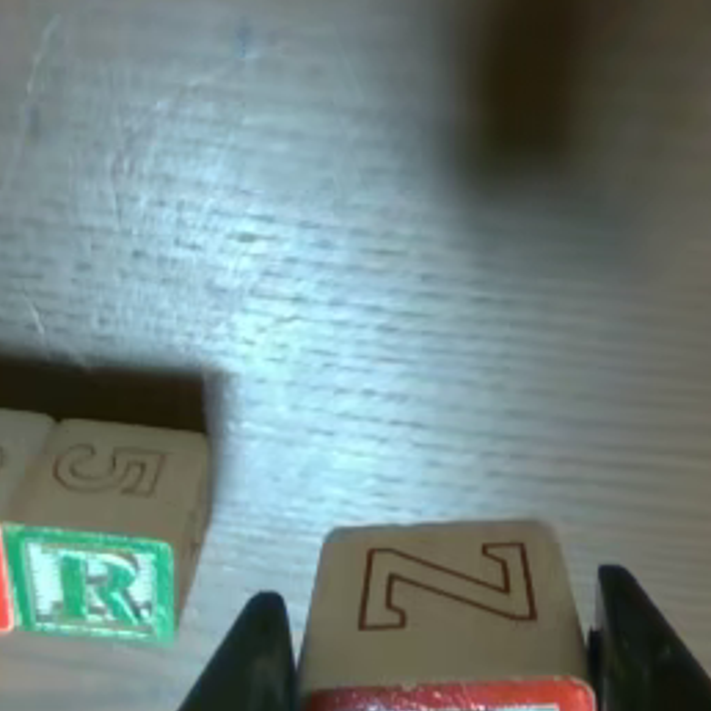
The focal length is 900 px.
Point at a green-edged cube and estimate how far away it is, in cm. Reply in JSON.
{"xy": [95, 580], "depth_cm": 16.1}
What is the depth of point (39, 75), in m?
0.143
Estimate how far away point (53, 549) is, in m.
0.157
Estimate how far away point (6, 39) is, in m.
0.140
